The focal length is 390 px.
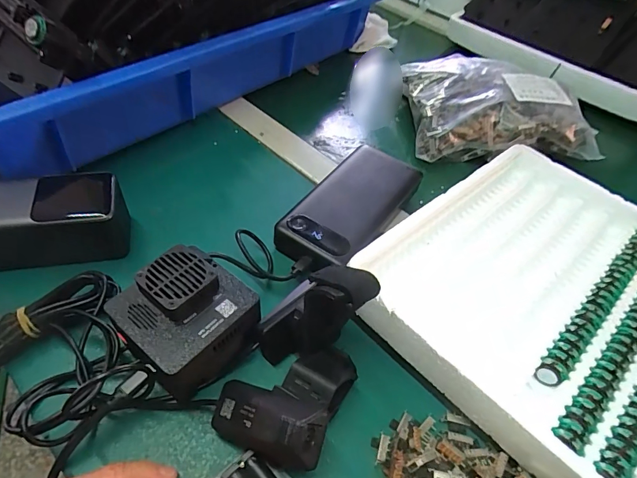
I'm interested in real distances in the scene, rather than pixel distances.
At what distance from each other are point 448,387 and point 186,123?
371 millimetres

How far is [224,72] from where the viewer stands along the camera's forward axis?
16.92 inches

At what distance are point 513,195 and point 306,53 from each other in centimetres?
31.5

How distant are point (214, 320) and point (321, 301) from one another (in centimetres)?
6.7

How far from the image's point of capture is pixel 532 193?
0.421m

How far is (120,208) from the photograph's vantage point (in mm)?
306

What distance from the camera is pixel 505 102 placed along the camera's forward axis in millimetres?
456

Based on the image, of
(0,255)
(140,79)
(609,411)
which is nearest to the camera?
(609,411)

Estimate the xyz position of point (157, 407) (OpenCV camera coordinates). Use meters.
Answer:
(-0.105, 0.110, 0.237)

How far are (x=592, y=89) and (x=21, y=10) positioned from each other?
0.659 m

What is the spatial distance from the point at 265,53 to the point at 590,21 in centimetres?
45.8

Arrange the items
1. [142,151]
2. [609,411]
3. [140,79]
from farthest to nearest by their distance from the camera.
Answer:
1. [142,151]
2. [140,79]
3. [609,411]

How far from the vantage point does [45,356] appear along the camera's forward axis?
24.9 cm

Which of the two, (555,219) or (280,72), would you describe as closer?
(555,219)

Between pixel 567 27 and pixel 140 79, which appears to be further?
pixel 567 27

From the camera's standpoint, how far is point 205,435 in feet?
0.762

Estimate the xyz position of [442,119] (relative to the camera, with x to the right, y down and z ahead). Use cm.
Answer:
(13.5, -13.0, 46.2)

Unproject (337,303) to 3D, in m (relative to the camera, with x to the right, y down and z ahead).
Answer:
(0.010, 0.038, 0.228)

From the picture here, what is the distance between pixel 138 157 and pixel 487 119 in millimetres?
372

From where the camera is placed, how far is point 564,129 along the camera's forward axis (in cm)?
45.8

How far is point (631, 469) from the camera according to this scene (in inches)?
8.99

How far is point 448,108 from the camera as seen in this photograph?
0.469 metres

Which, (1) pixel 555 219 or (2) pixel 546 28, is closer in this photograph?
(1) pixel 555 219
